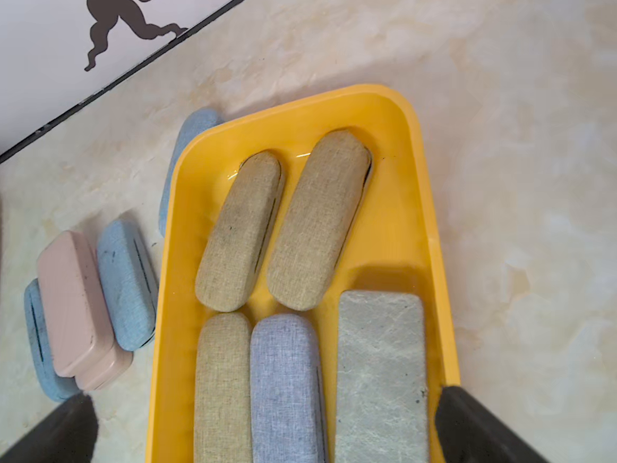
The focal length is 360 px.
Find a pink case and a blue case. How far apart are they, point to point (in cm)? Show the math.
Pink case: pixel (90, 357), depth ≈ 39.7 cm
Blue case: pixel (128, 283), depth ≈ 43.0 cm
Offset in the image plane ≈ 7.6 cm
Depth offset = 43.0 - 39.7 = 3.3 cm
Total distance = √(offset in the image plane² + depth offset²) = √(7.6² + 3.3²) = 8.3 cm
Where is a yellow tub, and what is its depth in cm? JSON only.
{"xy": [391, 259], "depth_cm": 33.0}
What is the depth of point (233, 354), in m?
0.338
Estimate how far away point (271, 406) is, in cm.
29.7
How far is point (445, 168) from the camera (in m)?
0.334
